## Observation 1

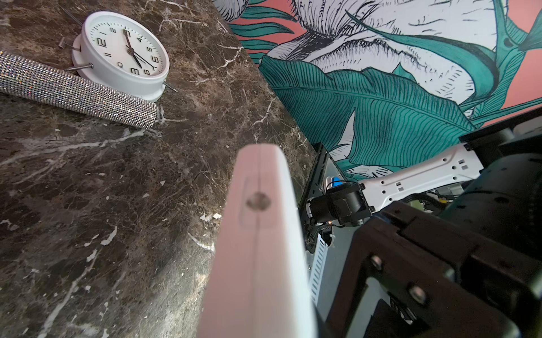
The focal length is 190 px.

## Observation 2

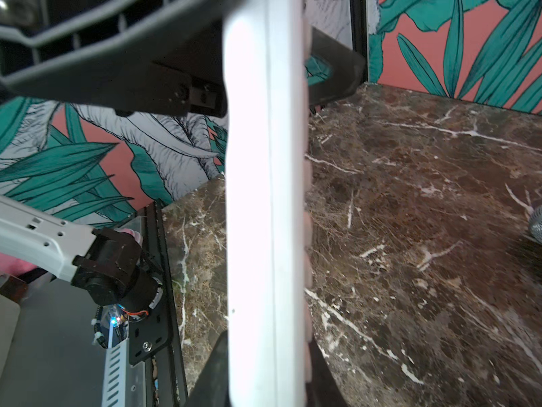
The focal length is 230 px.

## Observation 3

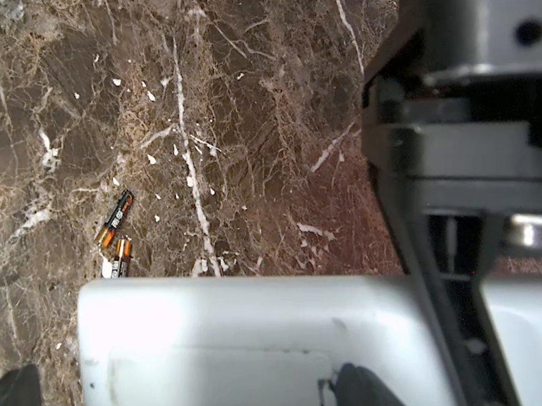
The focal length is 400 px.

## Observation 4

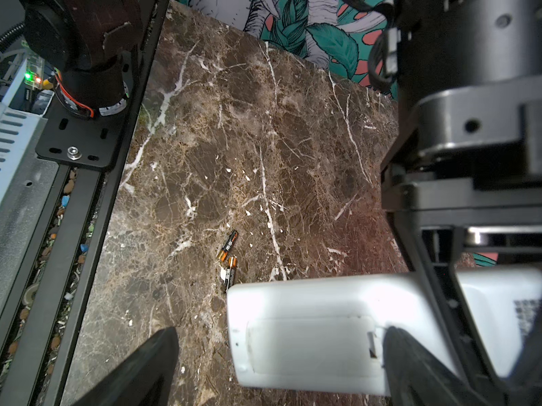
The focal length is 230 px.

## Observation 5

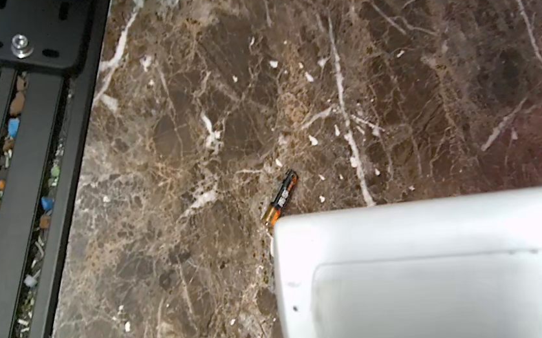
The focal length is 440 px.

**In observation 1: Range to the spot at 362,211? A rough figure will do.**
It's about 40 cm away.

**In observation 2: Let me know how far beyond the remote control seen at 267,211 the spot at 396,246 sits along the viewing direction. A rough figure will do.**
Just about 29 cm.

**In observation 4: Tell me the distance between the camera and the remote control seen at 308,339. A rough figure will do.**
I'd estimate 10 cm.

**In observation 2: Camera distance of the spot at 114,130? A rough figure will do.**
Estimated at 54 cm.

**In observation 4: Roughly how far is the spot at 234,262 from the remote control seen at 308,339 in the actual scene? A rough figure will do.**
Straight line: 21 cm.

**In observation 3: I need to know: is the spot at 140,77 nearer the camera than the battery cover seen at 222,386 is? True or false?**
false

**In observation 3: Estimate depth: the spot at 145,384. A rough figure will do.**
Estimated at 11 cm.

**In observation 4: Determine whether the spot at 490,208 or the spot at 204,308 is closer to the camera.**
The spot at 490,208, I think.

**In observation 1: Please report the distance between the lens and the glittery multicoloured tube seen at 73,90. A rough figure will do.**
Depth: 22 cm.

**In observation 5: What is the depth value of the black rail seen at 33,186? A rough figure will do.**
It's about 28 cm away.

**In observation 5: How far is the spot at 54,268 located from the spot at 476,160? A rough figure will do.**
Close to 33 cm.

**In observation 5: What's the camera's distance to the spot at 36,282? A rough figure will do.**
That's 27 cm.

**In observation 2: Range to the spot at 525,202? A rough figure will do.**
Roughly 33 cm from the viewpoint.

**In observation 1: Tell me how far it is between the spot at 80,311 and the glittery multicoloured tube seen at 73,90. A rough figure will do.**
My estimate is 22 cm.

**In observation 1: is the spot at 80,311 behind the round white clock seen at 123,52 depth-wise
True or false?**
false

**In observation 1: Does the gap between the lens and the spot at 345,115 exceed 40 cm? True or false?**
true

